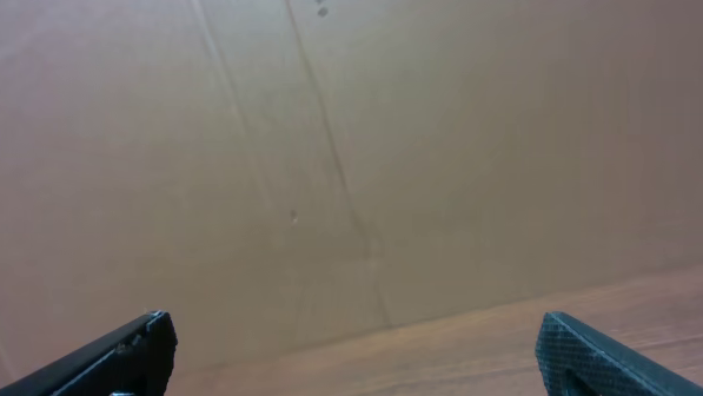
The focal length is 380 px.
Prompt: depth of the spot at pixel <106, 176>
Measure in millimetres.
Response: 688 mm

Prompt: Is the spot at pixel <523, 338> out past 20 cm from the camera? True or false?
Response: True

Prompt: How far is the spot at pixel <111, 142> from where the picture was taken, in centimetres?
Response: 67.4 cm

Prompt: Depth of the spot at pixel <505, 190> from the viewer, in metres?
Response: 0.593 m

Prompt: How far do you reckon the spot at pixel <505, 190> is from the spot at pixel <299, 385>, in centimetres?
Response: 43.6 cm

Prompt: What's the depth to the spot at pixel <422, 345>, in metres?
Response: 0.582 m

